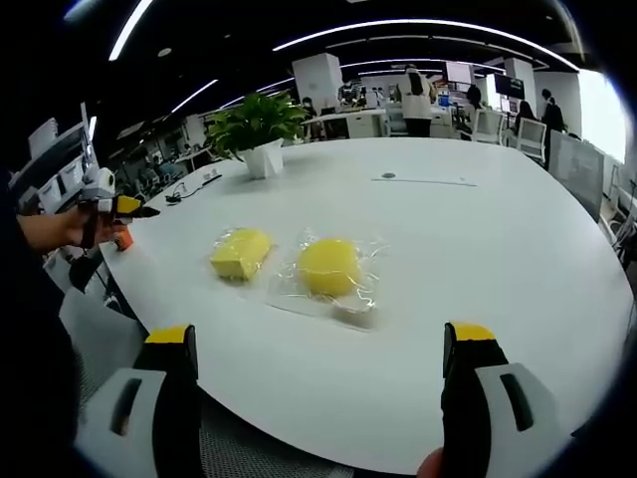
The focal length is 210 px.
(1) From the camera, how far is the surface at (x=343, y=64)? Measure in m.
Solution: around 4.810 m
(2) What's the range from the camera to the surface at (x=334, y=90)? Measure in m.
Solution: around 4.543 m
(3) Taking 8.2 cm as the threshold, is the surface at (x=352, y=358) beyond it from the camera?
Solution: yes
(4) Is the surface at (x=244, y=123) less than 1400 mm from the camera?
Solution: yes
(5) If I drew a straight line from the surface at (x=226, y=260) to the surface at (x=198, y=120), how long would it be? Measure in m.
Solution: around 6.894 m
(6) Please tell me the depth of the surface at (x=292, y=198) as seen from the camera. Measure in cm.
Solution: around 54.3 cm
